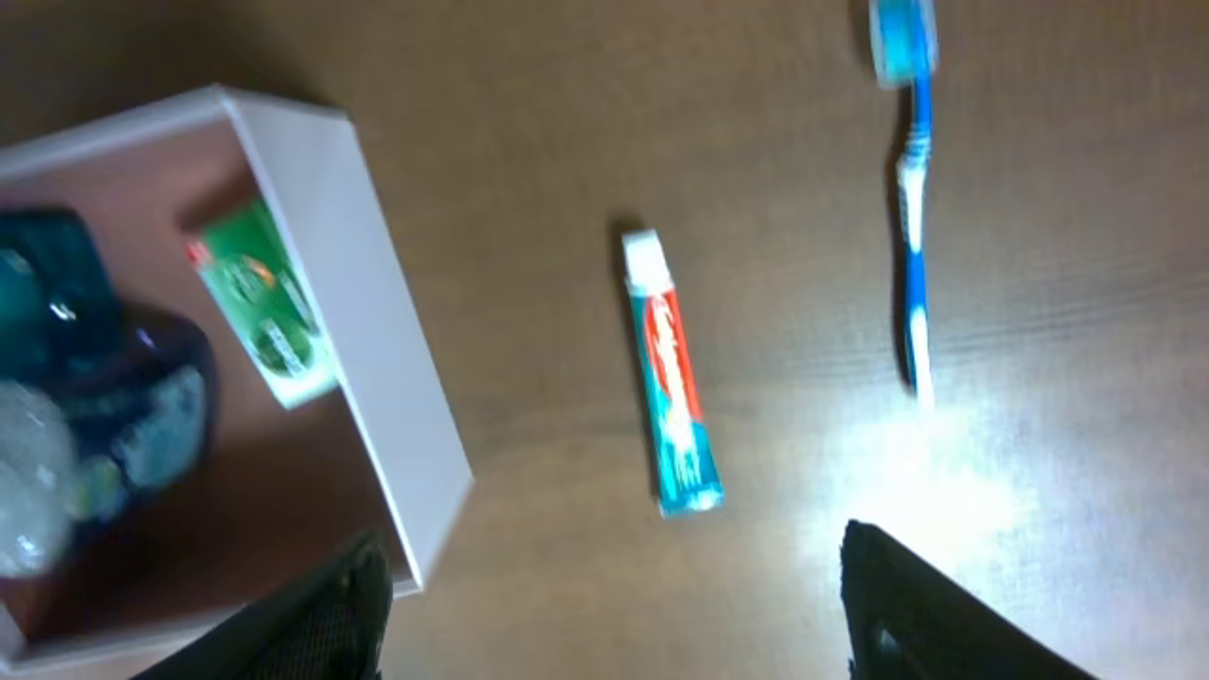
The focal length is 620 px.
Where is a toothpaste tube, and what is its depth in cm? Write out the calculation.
Pixel: (690, 488)
Opposite edges: (653, 231), (694, 510)
Size in pixels = sqrt((694 - 653)^2 + (510 - 231)^2) = 282 px
Real size ≈ 14.6 cm
Distance = focal length * real size / size in pixels = 620 * 14.6 / 282 = 32.1 cm
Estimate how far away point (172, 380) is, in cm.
28.2
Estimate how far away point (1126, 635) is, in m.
0.35
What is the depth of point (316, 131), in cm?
24.6
